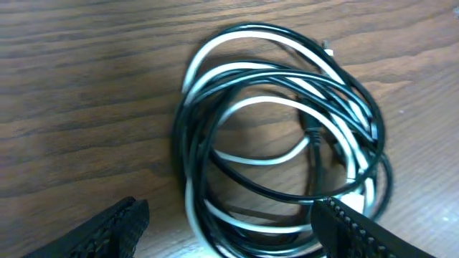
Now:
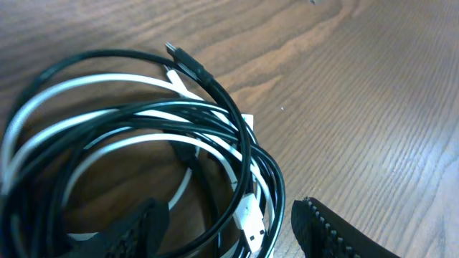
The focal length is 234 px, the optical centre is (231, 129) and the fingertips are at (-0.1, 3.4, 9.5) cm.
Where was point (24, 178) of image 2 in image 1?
[204, 97]
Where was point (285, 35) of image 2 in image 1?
[423, 44]
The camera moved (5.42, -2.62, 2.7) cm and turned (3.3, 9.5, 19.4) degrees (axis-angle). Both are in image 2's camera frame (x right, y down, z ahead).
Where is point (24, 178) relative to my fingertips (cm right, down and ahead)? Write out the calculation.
Same point in image 1: (204, 97)
Lens distortion: small
Without the rotation = (204, 97) rotated by (-3.3, -9.5, -19.4) degrees = (157, 127)
Shift in x = 157 - 24 = 133 px
Pixels from centre = 157 - 231 = -74 px
Depth = (focal length * move right - pixels from centre * move ahead) / shift = (234 * 5.42 - (-74) * 2.7) / 133 = (1268.28 - (-199.8)) / 133 = 1468.08 / 133 = 11.0 cm
Right of the camera ~ -9.9 cm
Down from the camera ~ 2.4 cm
Offset = (right, down, depth) - fingertips = (-9.9, 2.4, 11.0) - (-0.1, 3.4, 9.5) = (-9.8, -1.0, 1.5) cm
Is that point where the fingertips would close? no
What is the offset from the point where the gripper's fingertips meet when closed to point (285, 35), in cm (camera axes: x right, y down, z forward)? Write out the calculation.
Same point in image 1: (423, 44)
Lens distortion: small
Without the rotation = (423, 44) rotated by (-3.3, -9.5, -19.4) degrees = (332, 21)
Shift in x = 332 - 285 = 47 px
Pixels from centre = 332 - 231 = 101 px
Depth = (focal length * move right - pixels from centre * move ahead) / shift = (234 * 5.42 - 101 * 2.7) / 47 = (1268.28 - 272.7) / 47 = 995.58 / 47 = 21.2 cm
Right of the camera = (x - centre x) * depth / focal length = (285 - 231) * 21.2 / 234 = 4.9 cm
Down from the camera = (y - centre y) * depth / focal length = (35 - 129) * 21.2 / 234 = -8.5 cm
Offset = (right, down, depth) - fingertips = (4.9, -8.5, 21.2) - (-0.1, 3.4, 9.5) = (5.0, -11.9, 11.7) cm
Is that point where the fingertips would close? no
